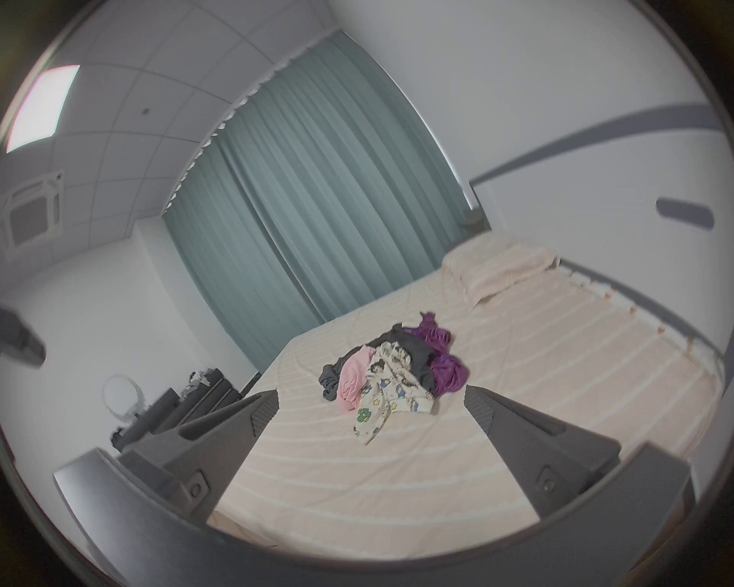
Operator: Find out if pixel (x=392, y=469) is farther than 20 cm from the camera
True or false?
Robot: True
Operator: farther from camera: pixel (x=208, y=346) or pixel (x=440, y=289)?
Robot: Pixel (x=208, y=346)
Operator: closer one? pixel (x=210, y=313) / pixel (x=401, y=114)
Robot: Pixel (x=401, y=114)
Operator: From this vantage point, how far off is pixel (x=466, y=211)?
Robot: About 145 cm
Operator: Please tell me the depth of pixel (x=329, y=178) as seen from the camera.
Robot: About 156 cm
Operator: Distance between pixel (x=329, y=178) and pixel (x=210, y=313) please
Robot: About 246 cm
